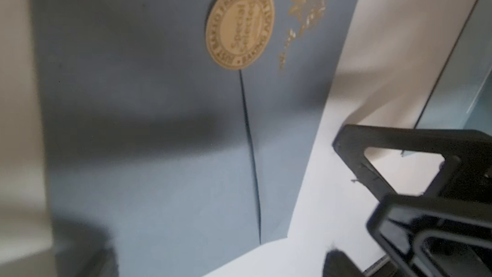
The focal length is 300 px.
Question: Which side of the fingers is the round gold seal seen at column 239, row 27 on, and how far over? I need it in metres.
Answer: right 0.005 meters

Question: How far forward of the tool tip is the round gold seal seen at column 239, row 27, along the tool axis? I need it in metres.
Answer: approx. 0.032 meters

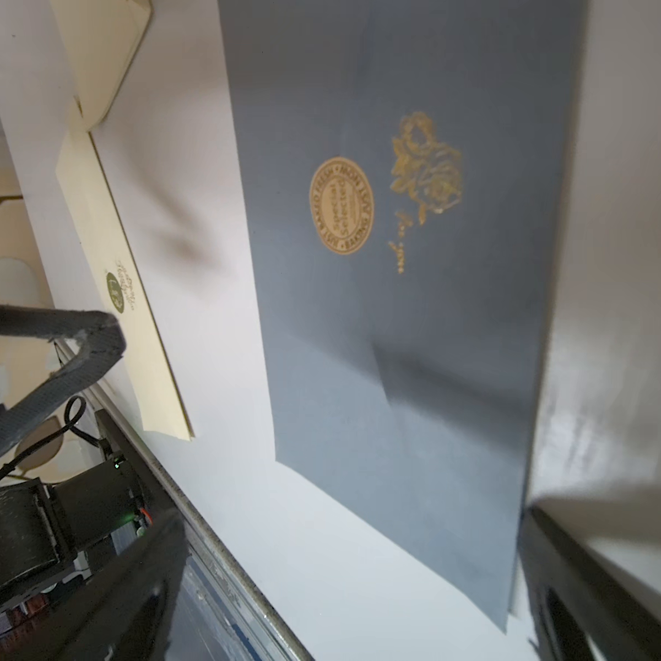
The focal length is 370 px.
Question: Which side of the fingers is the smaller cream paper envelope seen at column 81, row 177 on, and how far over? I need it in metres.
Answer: left 0.201 meters

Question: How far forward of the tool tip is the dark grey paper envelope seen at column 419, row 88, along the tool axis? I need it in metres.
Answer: approx. 0.038 meters

